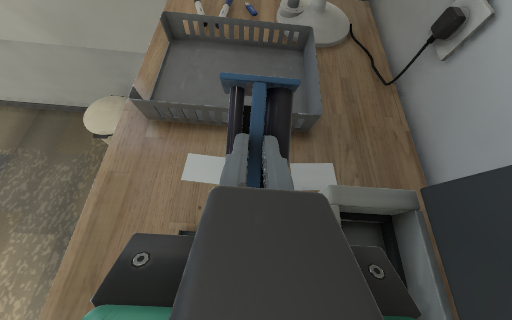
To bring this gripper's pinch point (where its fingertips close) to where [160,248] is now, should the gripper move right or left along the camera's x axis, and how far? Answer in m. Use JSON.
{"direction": "left", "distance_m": 0.028}

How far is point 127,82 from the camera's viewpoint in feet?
3.768

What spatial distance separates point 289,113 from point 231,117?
5.3cm

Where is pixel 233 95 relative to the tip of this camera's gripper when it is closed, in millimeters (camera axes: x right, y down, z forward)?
(-20, -45, 11)

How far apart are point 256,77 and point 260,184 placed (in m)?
0.094

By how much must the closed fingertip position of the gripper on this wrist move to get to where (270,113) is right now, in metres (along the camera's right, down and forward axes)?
(0.013, -0.028, 0.008)

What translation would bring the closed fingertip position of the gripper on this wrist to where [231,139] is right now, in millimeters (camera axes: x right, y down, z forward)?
(-22, -5, 11)

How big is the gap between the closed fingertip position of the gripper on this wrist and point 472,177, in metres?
0.208

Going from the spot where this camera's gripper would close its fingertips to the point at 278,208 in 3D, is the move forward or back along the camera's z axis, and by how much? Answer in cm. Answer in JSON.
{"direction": "back", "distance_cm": 12.3}

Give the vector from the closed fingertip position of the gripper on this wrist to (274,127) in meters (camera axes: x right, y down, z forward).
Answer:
(0.017, -0.015, 0.006)

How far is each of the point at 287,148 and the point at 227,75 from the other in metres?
0.081

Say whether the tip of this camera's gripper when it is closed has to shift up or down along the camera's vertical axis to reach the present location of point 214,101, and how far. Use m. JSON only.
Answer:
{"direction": "up", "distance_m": 0.112}

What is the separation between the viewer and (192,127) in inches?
15.60

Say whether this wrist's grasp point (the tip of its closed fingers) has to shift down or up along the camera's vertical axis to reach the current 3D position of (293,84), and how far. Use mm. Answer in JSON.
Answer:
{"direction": "up", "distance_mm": 50}

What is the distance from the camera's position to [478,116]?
30.7cm

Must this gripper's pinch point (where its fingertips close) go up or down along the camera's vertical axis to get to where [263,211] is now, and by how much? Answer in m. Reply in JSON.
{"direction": "down", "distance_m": 0.026}

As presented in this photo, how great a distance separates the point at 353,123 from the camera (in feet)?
1.409

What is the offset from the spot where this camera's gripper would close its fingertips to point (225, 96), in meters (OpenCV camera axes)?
(-0.067, -0.126, 0.261)

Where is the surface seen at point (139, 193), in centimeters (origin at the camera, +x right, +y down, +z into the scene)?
(-20.1, 5.8, 33.6)

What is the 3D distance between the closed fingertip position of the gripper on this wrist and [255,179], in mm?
31
